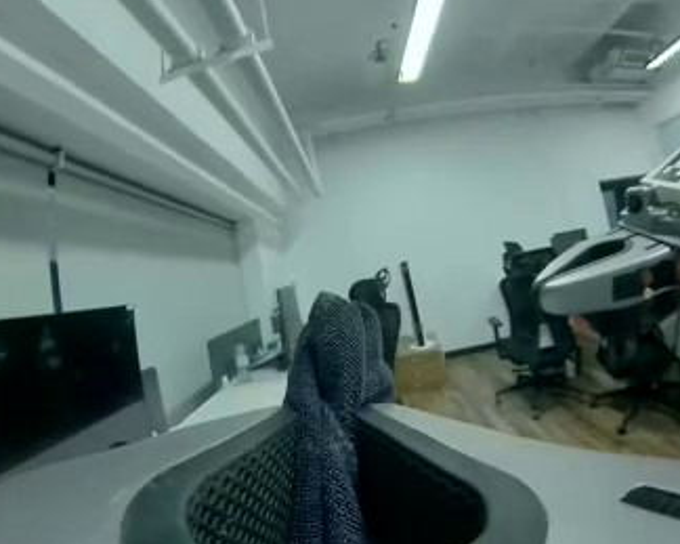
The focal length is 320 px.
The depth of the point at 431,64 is 3.1 m.
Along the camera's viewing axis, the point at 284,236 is 3.6 m out.
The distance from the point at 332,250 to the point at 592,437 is 2.8 m.
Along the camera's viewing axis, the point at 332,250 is 3.5 m out.
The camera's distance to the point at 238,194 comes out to 2.3 m.
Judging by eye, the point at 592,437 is 1.5 m from the camera.
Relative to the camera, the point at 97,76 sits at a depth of 0.8 m.
